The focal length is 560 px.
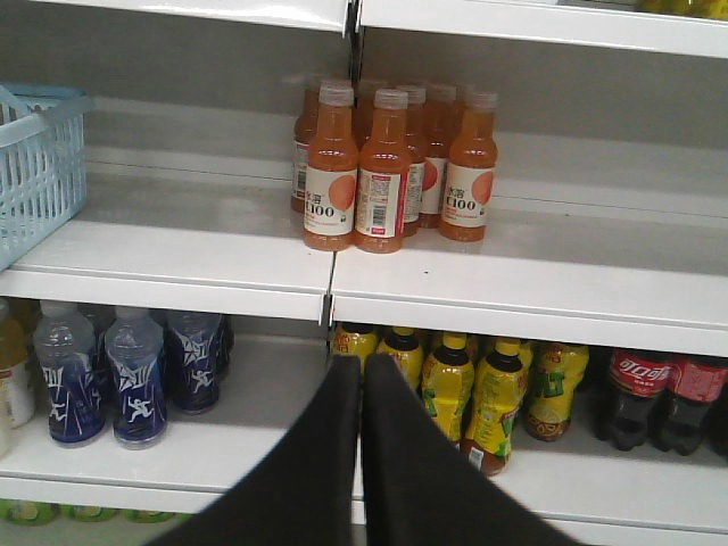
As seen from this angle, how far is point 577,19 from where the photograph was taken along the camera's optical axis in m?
0.483

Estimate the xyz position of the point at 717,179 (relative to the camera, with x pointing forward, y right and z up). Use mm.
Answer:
(898, 560, 120)

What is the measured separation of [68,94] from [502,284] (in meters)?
0.583

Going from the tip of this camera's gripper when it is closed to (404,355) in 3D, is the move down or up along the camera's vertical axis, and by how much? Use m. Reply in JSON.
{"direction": "down", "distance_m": 0.103}

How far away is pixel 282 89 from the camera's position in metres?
0.858

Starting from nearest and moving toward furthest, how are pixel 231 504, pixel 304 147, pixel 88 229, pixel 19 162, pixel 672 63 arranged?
pixel 231 504
pixel 19 162
pixel 88 229
pixel 304 147
pixel 672 63

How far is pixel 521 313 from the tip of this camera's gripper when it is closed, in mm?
521

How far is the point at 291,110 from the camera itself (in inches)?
34.30

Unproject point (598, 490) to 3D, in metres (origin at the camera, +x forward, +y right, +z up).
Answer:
(0.776, 0.322, -0.322)

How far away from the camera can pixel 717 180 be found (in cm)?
89.9

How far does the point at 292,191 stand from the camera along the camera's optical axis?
82.4cm

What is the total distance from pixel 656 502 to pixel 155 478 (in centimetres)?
66.7

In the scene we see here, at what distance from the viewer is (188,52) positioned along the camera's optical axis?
84.0cm

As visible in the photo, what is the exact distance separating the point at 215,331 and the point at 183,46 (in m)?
0.424

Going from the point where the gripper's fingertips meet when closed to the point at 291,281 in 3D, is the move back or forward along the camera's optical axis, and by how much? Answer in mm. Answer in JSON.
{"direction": "forward", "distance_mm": 507}

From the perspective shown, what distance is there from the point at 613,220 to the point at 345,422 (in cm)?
91.8

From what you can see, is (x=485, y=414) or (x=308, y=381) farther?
(x=308, y=381)

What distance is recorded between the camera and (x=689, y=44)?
0.491m

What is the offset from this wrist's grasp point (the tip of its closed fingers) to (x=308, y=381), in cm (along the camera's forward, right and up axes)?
(81.9, -9.0, -18.1)

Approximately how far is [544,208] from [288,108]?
0.438 metres

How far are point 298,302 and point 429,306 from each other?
14.2cm

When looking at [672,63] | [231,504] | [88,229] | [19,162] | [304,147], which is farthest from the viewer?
[672,63]

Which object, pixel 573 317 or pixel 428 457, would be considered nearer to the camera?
pixel 428 457

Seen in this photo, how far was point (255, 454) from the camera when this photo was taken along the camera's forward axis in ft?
2.580

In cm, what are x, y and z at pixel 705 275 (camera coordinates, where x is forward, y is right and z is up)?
(74.2, 44.7, -2.7)

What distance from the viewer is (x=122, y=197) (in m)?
0.814

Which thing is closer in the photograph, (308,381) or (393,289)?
(393,289)
